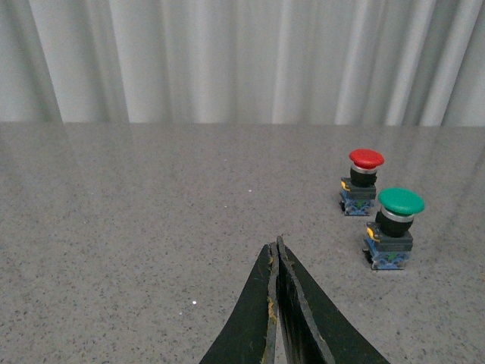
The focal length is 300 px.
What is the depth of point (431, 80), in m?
0.636
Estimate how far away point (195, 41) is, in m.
0.586
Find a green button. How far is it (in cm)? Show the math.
Location: (402, 201)
Endpoints: (380, 201), (423, 201)
Span in the image = 423 - 380 = 43 px
Real span ≈ 3.6 cm
Depth = focal length × real span / span in the image = 300 × 3.6 / 43 = 25.1 cm
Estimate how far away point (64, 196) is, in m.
0.404
